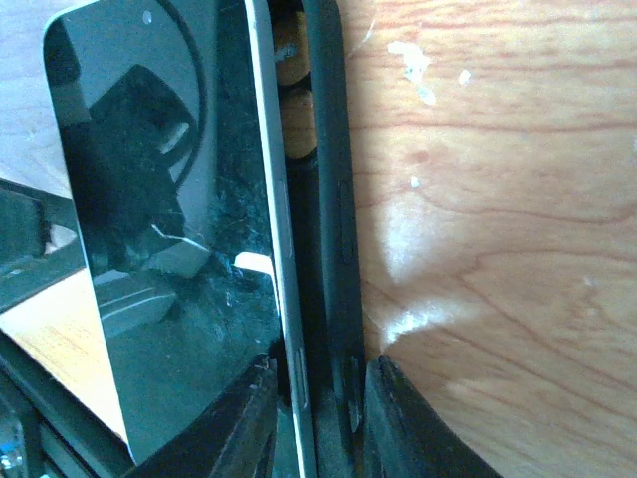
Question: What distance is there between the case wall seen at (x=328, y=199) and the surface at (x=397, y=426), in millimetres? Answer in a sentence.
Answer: The vector from the case wall seen at (x=328, y=199) to the surface at (x=397, y=426) has a length of 46 millimetres.

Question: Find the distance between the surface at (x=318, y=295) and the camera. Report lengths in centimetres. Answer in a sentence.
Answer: The camera is separated from the surface at (x=318, y=295) by 9 centimetres.

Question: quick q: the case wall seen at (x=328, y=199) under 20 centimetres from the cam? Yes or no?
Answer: yes

